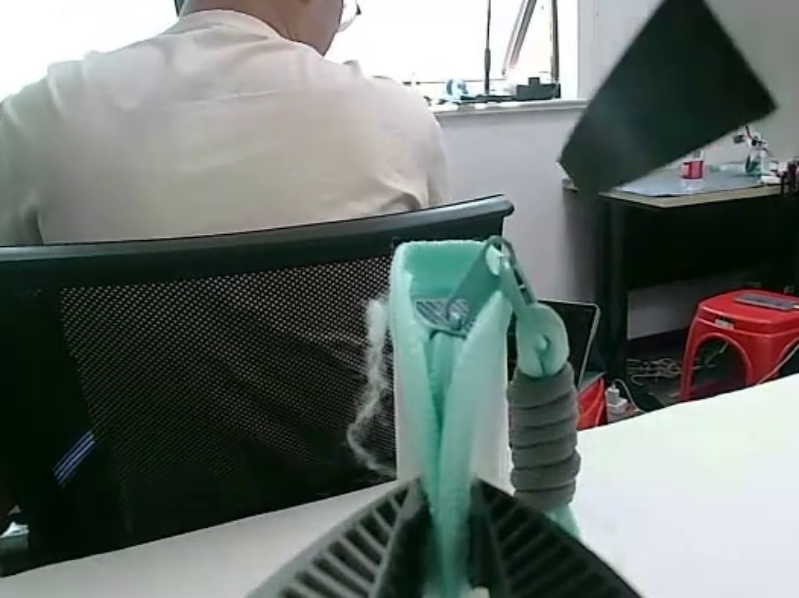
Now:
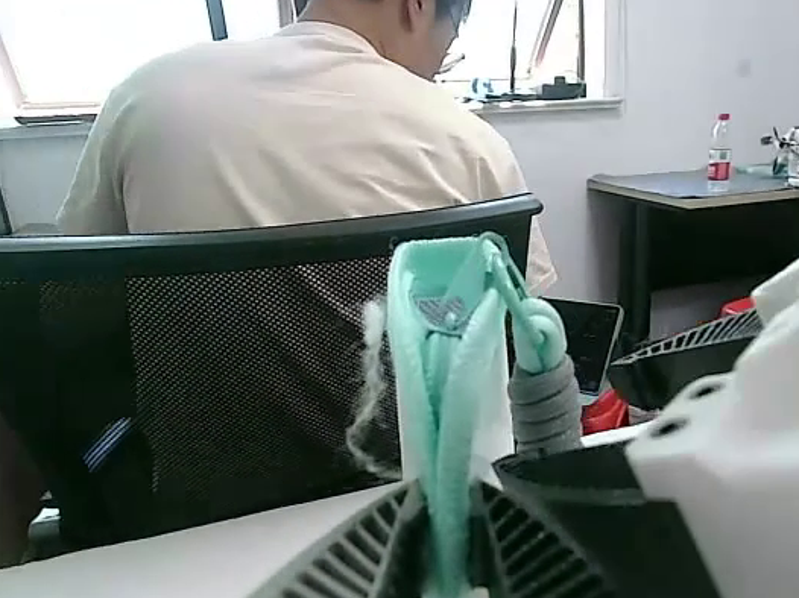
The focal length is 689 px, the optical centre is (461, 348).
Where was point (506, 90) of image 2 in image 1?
[481, 91]
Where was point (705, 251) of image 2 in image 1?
[680, 249]
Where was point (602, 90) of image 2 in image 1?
[576, 90]
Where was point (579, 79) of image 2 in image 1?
[553, 80]
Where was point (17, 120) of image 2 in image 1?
out of view
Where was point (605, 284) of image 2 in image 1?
[580, 284]
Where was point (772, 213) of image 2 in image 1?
[745, 210]
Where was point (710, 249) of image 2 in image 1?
[685, 247]
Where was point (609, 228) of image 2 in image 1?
[586, 227]
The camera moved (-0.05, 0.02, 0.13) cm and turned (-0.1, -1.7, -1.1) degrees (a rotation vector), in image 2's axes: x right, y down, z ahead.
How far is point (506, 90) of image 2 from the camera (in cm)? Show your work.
Same point in image 1: (481, 91)
Lens distortion: small
Without the rotation = (481, 91) rotated by (0.1, 1.7, 1.1) degrees = (506, 90)
Parallax in x = 506 − 506 = 0 px, too small to triangulate
Depth by eye ≈ 257.3 cm
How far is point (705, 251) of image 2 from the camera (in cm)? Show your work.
Same point in image 1: (680, 249)
Lens distortion: small
Without the rotation = (680, 249) rotated by (0.1, 1.7, 1.1) degrees = (705, 251)
Parallax in x = 705 − 705 = 0 px, too small to triangulate
Depth by eye ≈ 248.2 cm
